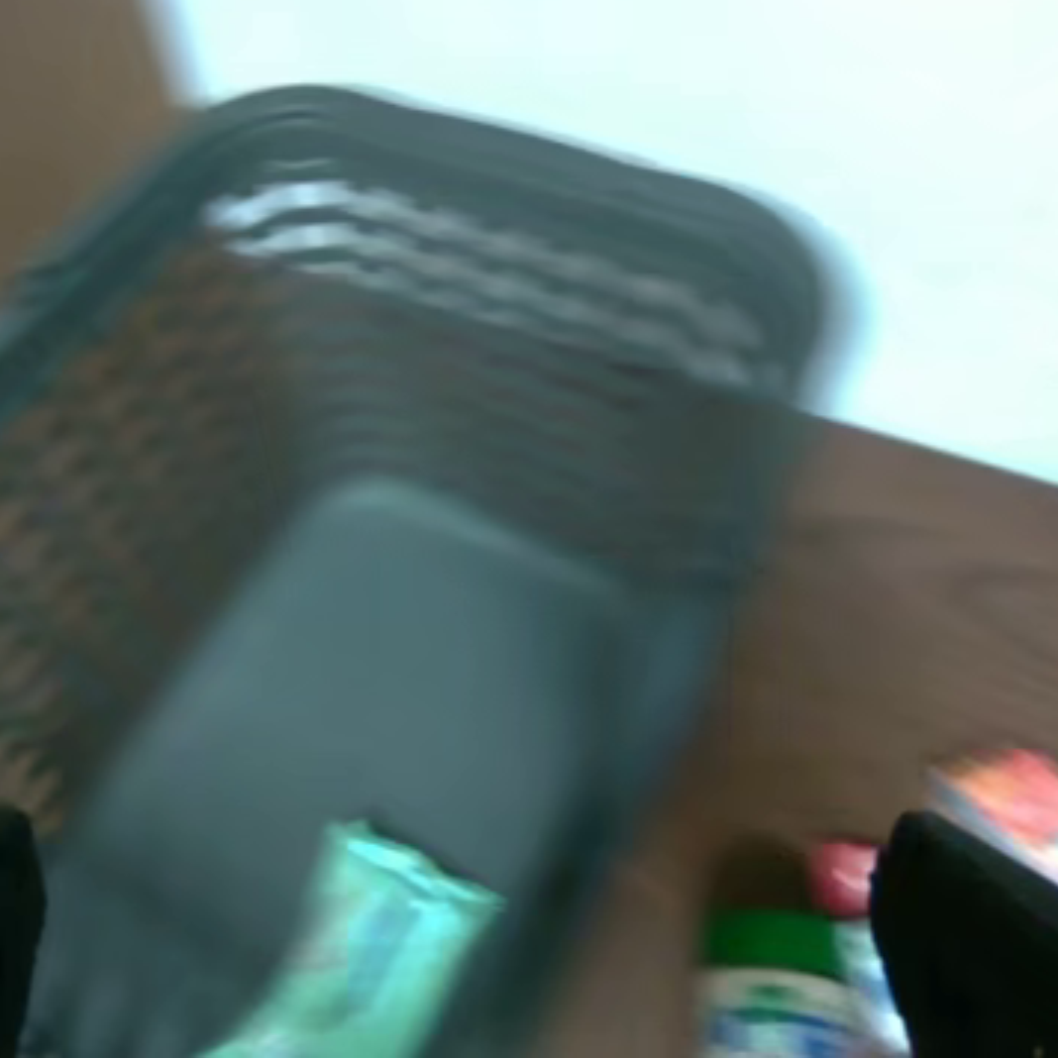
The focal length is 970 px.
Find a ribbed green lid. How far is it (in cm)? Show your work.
Pixel: (762, 940)
Edges: (708, 933), (835, 948)
Apparent size = √((835 - 708)² + (948 - 933)²) = 128 px
Actual size ≈ 5.5 cm
Depth = focal length × actual size / apparent size = 970 × 5.5 / 128 = 41.7 cm
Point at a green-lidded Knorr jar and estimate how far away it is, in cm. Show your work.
Pixel: (777, 1000)
Edges: (702, 983), (842, 983)
Apparent size = 842 - 702 = 140 px
Actual size ≈ 5.9 cm
Depth = focal length × actual size / apparent size = 970 × 5.9 / 140 = 40.9 cm
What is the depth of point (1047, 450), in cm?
60.5
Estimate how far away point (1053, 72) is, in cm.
44.4
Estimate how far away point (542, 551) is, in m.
0.578
